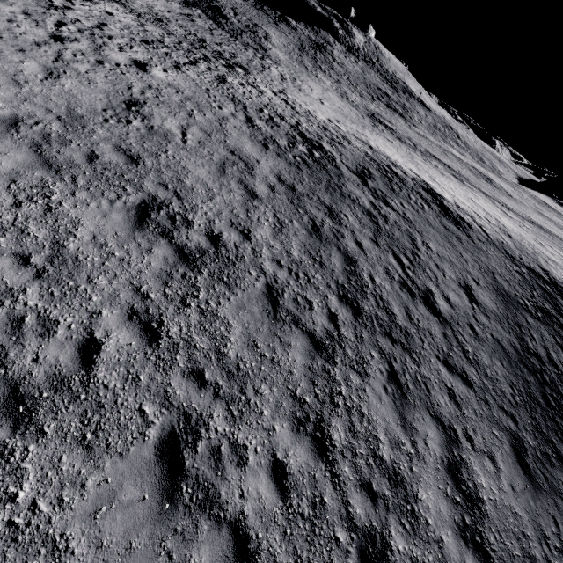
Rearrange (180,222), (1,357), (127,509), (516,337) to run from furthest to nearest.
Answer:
(516,337) → (180,222) → (1,357) → (127,509)

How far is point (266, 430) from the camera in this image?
5.57 m

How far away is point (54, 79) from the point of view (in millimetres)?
9508

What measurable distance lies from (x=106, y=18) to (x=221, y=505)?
24930 millimetres

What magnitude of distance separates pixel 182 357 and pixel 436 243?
1328 cm

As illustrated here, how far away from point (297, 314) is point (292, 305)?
0.29 m

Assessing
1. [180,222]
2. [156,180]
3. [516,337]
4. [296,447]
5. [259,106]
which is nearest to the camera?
[296,447]

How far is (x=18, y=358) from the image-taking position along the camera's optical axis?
15.0ft

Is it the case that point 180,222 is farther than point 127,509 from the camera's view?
Yes

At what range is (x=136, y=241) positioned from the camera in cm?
686

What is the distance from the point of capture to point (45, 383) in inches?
179

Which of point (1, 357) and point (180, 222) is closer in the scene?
point (1, 357)

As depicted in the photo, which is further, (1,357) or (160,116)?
(160,116)

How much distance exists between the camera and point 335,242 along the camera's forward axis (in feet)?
34.4

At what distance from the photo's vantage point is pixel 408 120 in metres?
49.1

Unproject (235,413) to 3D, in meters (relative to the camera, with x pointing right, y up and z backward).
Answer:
(-0.90, -2.59, -5.51)

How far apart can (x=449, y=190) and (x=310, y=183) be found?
16.7 metres

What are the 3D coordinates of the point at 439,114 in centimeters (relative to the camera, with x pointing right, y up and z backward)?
(3681, 3886, -6562)

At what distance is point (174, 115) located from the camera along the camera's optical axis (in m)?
11.5

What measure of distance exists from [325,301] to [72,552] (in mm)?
6920

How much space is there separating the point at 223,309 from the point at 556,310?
17.1 meters

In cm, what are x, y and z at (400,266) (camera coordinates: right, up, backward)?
(480, 62, -1134)

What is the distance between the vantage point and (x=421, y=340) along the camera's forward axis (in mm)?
9094
